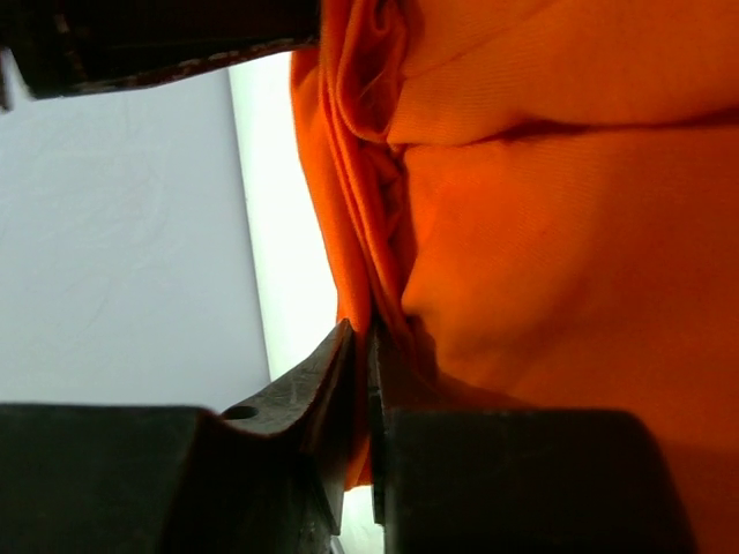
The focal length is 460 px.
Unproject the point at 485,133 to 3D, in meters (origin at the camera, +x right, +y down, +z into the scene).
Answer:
(0.021, -0.027, 0.088)

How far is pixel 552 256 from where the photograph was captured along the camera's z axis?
0.08 metres

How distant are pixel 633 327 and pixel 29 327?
1.860 ft

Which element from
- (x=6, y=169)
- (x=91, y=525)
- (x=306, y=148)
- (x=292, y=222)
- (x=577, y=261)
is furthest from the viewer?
(x=6, y=169)

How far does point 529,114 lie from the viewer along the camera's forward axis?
77mm

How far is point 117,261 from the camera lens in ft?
1.59

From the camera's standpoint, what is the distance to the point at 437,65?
0.10 metres

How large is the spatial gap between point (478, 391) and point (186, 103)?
0.49m

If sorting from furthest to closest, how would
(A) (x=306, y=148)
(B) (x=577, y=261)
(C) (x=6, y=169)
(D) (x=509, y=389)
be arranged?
1. (C) (x=6, y=169)
2. (A) (x=306, y=148)
3. (D) (x=509, y=389)
4. (B) (x=577, y=261)

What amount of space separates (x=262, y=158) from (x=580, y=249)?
339 millimetres

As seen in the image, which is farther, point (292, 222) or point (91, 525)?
point (292, 222)

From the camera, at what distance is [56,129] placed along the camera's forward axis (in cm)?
44.1

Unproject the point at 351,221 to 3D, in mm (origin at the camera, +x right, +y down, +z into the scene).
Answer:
(-7, -14, 123)

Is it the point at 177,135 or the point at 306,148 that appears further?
the point at 177,135

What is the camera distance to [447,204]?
0.332 ft

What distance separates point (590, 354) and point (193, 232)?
19.60 inches

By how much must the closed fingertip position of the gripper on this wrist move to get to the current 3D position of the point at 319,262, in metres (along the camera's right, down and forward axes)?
(-0.027, -0.025, 0.097)

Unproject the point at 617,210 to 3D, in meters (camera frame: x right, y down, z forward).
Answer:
(0.035, -0.009, 0.066)

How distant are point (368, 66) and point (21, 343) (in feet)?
1.73

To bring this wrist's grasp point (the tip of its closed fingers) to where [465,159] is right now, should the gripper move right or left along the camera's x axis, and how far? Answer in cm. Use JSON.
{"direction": "right", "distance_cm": 2.4}

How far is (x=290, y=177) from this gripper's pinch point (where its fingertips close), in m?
0.16

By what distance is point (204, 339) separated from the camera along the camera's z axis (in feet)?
1.75

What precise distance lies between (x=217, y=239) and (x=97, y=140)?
153 mm

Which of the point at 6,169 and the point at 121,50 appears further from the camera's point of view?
the point at 6,169

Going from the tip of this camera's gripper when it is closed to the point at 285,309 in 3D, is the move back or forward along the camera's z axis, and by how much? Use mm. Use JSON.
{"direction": "forward", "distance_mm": 233}

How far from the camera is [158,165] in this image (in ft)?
1.57

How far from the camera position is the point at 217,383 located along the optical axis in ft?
1.81
